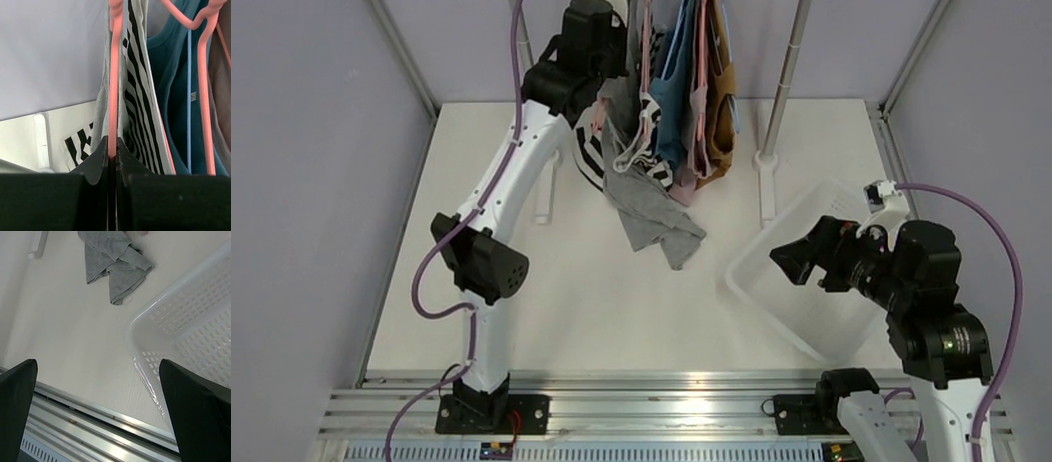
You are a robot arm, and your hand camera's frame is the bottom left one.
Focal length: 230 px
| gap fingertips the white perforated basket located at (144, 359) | 18.2 cm. |
